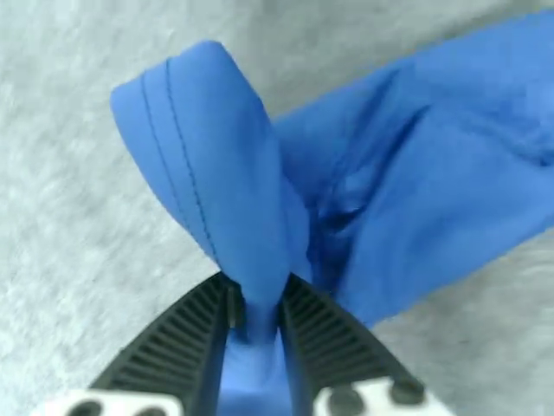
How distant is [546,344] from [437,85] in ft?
0.548

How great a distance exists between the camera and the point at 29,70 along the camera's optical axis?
23.4 centimetres

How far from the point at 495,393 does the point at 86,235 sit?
0.889ft

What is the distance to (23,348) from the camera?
0.267 m

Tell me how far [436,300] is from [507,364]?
58 mm

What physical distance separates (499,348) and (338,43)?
0.200 metres

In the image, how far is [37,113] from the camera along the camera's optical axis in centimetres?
23.8

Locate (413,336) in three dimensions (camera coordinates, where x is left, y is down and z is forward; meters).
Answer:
(-0.084, 0.077, 0.237)

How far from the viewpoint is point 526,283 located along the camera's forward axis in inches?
8.85

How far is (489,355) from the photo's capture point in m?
0.234

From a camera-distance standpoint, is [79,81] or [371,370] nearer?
[371,370]

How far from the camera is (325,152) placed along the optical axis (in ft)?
0.634

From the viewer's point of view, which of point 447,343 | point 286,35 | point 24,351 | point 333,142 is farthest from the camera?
point 24,351

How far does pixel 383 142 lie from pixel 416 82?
0.032 metres

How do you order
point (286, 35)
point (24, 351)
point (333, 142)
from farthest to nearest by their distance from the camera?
point (24, 351)
point (286, 35)
point (333, 142)

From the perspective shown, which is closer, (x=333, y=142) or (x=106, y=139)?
(x=333, y=142)

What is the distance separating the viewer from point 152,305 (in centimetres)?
25.2

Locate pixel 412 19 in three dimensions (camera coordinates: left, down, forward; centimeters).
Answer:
(-7.3, -10.0, 20.7)

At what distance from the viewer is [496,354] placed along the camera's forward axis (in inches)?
9.20

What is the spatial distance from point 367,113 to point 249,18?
8.7cm

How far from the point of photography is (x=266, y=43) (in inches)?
8.55

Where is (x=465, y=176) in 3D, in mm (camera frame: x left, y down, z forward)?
(-90, -15, 186)
